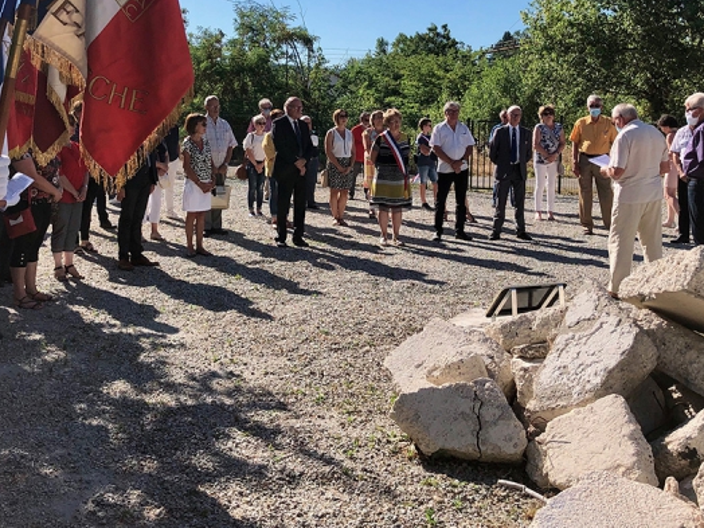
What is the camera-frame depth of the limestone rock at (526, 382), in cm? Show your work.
Opposite edges: (536, 360), (521, 407)
Real size across the view ~ 31.0 cm
Size in the image = sqrt((536 - 521)**2 + (407 - 360)**2) = 49 px
Focal length ~ 700 px
Distance = focal length * real size / size in the image = 700 * 31.0 / 49 = 442.9 cm
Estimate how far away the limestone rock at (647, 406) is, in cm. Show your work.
Opposite edges: (639, 385), (662, 426)
Real size across the view ~ 27.1 cm
Size in the image = sqrt((662 - 639)**2 + (426 - 385)**2) = 47 px
Distance = focal length * real size / size in the image = 700 * 27.1 / 47 = 403.6 cm
